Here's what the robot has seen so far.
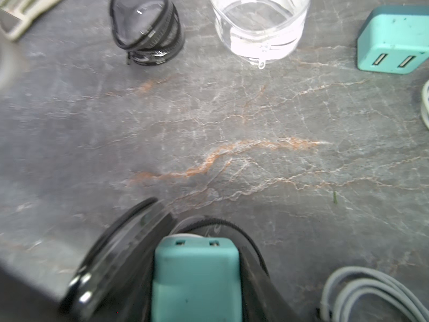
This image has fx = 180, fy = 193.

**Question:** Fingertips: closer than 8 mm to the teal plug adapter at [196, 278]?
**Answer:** no

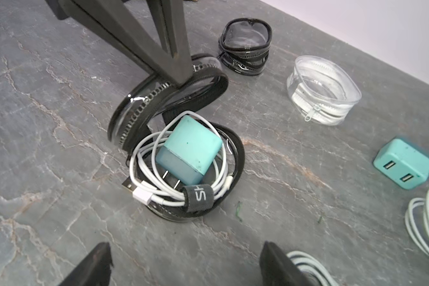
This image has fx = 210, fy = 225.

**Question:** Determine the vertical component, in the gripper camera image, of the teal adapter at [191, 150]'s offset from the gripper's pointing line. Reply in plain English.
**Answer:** Relative to where the jaws point in the wrist view, the teal adapter at [191, 150] is 12 mm up.

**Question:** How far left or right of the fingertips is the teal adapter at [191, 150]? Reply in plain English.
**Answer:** Relative to the jaws, the side-to-side position of the teal adapter at [191, 150] is 4 mm to the right.

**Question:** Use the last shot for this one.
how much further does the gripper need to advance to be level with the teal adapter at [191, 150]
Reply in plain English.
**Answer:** The forward distance from the fingertips along the gripper's axis to the teal adapter at [191, 150] is 66 mm.

